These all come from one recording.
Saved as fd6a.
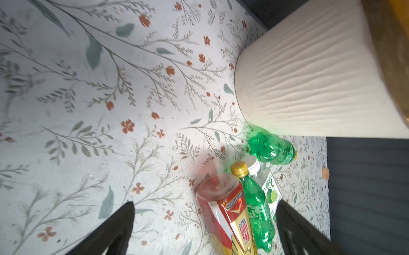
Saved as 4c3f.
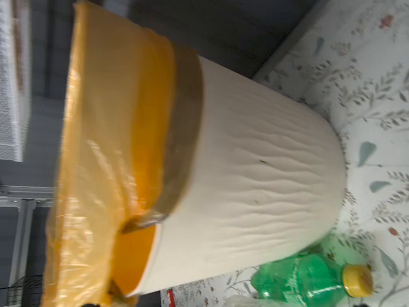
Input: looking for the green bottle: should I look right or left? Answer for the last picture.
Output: right
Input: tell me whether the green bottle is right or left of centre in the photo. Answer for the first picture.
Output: right
